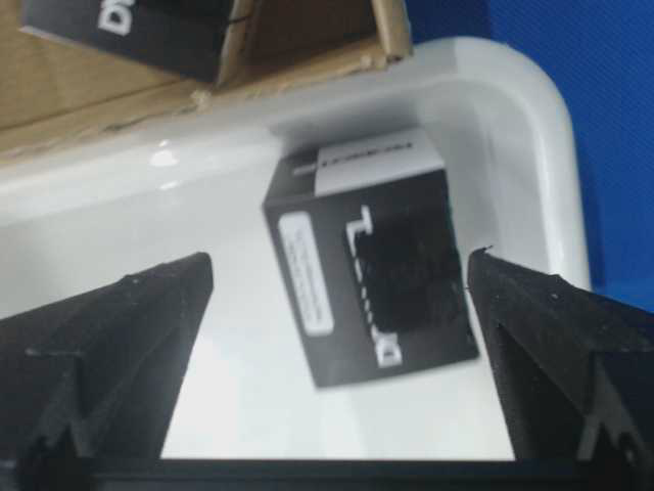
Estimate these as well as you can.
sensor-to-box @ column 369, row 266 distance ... 18 centimetres
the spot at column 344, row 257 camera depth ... 18 centimetres
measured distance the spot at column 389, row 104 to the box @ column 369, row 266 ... 6 centimetres
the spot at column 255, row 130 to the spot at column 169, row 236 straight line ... 5 centimetres
